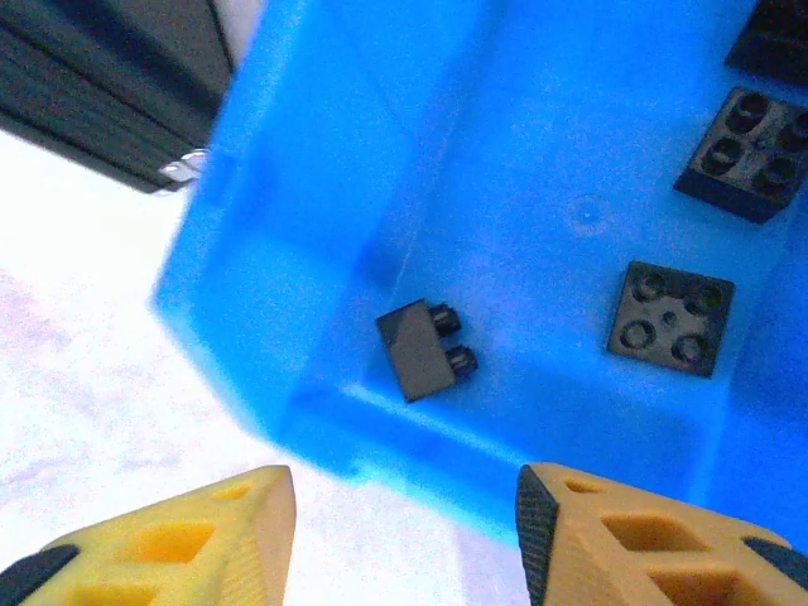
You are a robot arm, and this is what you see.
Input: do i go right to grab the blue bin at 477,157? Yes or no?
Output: yes
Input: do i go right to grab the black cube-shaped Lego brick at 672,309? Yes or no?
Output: yes
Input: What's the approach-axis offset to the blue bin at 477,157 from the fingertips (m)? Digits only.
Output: 0.14
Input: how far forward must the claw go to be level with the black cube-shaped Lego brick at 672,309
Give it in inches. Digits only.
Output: 3
